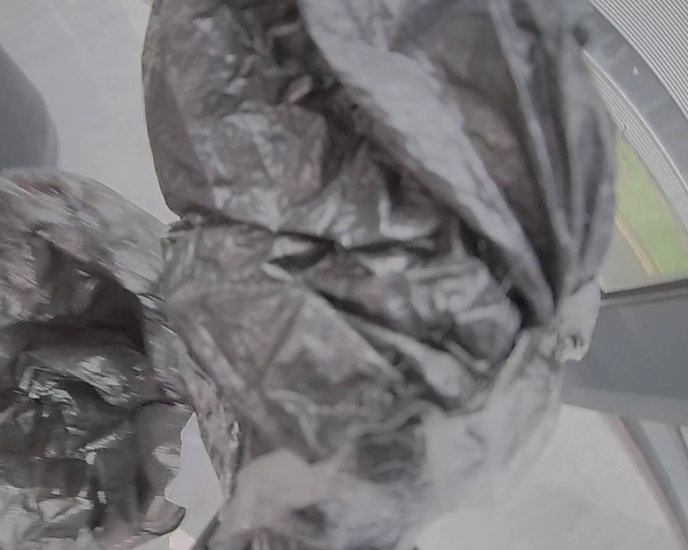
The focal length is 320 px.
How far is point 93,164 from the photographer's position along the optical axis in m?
0.347

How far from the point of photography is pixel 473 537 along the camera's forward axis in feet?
1.296

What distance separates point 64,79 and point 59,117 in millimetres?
79

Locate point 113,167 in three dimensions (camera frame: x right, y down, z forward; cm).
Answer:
(-30.6, -14.6, 35.4)

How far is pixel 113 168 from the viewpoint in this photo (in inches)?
13.94

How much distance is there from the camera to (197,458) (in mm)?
339

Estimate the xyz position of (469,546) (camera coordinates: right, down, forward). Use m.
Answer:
(0.203, 0.405, 0.391)

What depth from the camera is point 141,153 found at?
14.42 inches

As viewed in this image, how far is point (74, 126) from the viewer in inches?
13.64

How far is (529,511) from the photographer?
1.383ft

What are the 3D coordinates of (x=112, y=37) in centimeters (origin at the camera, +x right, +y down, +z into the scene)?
(-37.7, -40.6, 37.8)

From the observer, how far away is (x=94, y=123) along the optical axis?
0.355m

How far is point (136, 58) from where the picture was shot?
1.258 feet
